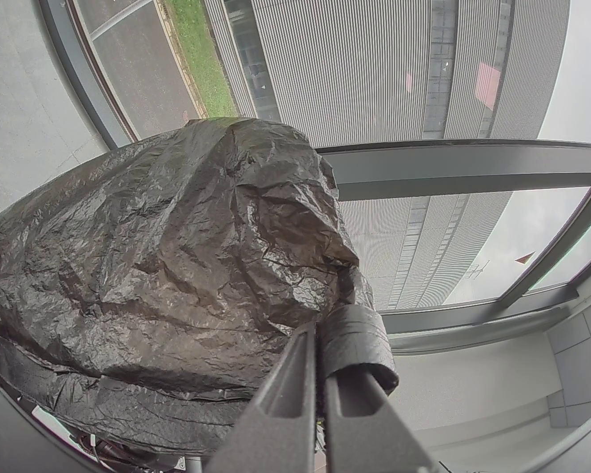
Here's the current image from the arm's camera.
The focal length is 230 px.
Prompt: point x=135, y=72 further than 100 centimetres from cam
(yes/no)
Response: No

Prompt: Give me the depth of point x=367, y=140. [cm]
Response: 65.7 centimetres

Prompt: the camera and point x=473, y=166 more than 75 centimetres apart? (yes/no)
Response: No

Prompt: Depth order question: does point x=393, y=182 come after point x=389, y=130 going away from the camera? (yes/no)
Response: No

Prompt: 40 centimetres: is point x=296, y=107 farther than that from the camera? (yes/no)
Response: Yes

